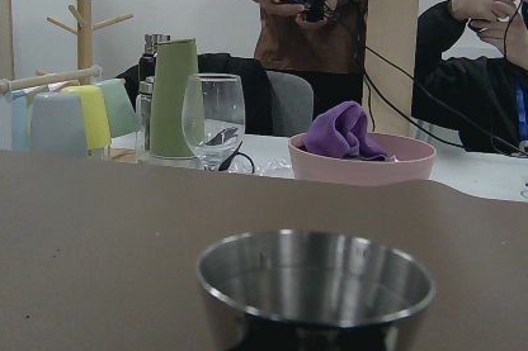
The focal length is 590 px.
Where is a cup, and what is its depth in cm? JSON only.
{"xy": [320, 344], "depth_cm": 9.9}
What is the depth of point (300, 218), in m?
0.48
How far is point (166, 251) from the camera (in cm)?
41.0
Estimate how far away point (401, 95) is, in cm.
114.5
